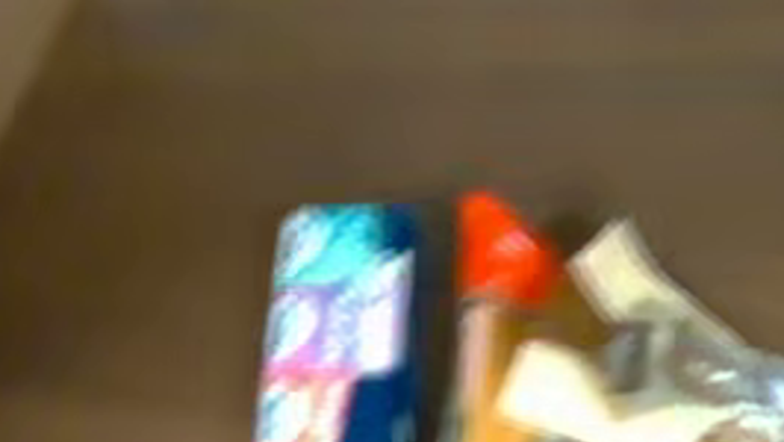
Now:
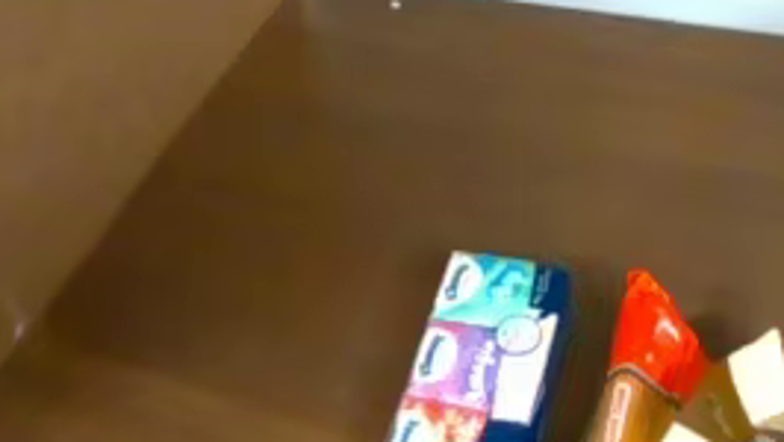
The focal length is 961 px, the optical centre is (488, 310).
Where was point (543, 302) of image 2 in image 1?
[394, 240]
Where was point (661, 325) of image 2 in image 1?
[501, 243]
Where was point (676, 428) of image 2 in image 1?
[528, 347]
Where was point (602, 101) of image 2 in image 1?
[422, 19]
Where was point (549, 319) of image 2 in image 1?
[401, 258]
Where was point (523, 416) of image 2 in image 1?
[388, 364]
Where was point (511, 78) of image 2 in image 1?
[327, 14]
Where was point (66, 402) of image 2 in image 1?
out of view
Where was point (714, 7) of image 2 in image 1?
out of view
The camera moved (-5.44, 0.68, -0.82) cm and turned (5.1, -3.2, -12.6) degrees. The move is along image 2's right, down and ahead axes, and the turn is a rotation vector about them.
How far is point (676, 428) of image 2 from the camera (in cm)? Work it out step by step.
Same point in image 1: (528, 347)
Lens distortion: small
Without the rotation = (528, 347) rotated by (-5.1, 3.2, 12.6) degrees = (563, 447)
Parallax in x = 563 - 676 = -113 px
Pixels from centre = 563 - 488 = 75 px
Depth = (focal length · move right - pixels from centre · move ahead) / parallax = (961 · (-5.44) - 75 · (-0.82)) / (-113) = (-5227.84 - (-61.5)) / (-113) = -5166.34 / (-113) = 45.7 cm
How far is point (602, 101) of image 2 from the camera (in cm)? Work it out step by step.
Same point in image 1: (422, 19)
Lens distortion: small
Without the rotation = (422, 19) rotated by (-5.1, 3.2, 12.6) degrees = (531, 108)
Parallax in x = 531 - 602 = -71 px
Pixels from centre = 531 - 488 = 43 px
Depth = (focal length · move right - pixels from centre · move ahead) / parallax = (961 · (-5.44) - 43 · (-0.82)) / (-71) = (-5227.84 - (-35.26)) / (-71) = -5192.58 / (-71) = 73.1 cm
